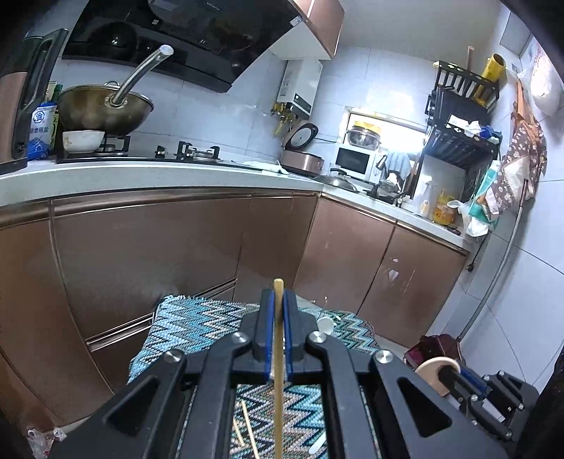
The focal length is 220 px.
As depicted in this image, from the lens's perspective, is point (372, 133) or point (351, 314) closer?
point (351, 314)

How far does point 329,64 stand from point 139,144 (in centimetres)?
172.6

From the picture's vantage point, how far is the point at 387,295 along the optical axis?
1.06m

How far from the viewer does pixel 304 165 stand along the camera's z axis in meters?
1.48

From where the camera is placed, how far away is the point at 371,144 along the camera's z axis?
1459 millimetres

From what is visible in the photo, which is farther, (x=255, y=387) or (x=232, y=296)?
(x=232, y=296)

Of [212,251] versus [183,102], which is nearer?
[212,251]

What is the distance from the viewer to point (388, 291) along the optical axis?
1054 millimetres

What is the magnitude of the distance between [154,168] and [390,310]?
1245 millimetres

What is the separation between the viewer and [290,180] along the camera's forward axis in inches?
32.78

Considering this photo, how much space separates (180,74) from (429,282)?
1.60 m

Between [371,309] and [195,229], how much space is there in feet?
3.42

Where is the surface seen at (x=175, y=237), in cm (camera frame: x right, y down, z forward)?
(-25.1, -0.1, 47.8)

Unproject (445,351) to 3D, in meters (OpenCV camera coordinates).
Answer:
(0.673, 0.459, 0.591)

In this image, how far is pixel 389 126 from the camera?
1.42 metres

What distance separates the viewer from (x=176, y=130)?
0.87 metres

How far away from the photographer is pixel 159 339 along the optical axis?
37.8 cm

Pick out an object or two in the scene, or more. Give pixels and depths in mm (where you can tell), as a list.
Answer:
- wok (105, 109)
- white counter (141, 173): 339 mm
- wooden chopstick (278, 374): 112 mm
- zigzag-patterned table (197, 325): 457 mm
